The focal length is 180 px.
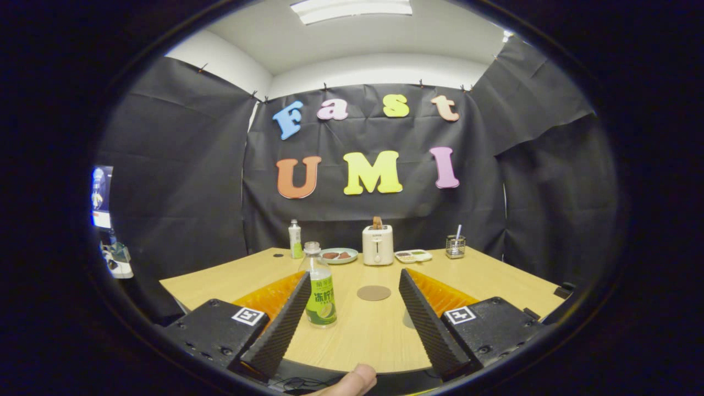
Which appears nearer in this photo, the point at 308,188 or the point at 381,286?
the point at 381,286

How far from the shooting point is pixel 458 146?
3.221 feet

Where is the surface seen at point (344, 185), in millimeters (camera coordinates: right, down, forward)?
(-75, -111, 1065)

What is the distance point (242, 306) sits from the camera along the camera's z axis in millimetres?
71

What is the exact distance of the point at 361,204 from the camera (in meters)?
1.037

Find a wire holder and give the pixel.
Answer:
[456, 247]

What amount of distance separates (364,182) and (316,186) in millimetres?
300

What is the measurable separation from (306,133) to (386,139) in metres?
0.561

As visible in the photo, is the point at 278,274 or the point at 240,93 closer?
the point at 278,274

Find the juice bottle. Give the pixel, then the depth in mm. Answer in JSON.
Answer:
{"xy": [320, 289], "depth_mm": 264}

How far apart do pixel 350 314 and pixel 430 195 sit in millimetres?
877

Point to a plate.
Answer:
[339,256]

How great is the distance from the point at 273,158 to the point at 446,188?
3.869ft

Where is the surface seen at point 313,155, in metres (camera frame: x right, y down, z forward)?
(-0.284, -0.345, 1.108)

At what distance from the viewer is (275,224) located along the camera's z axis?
1058mm

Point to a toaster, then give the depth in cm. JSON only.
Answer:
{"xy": [378, 245], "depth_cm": 69.0}

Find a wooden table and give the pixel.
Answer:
(495, 286)

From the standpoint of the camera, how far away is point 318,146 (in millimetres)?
1114

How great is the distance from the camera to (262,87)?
1305 millimetres

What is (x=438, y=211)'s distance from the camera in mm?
982

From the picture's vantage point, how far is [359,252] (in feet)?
3.248

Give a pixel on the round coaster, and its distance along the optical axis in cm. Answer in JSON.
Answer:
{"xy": [374, 292], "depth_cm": 44.1}
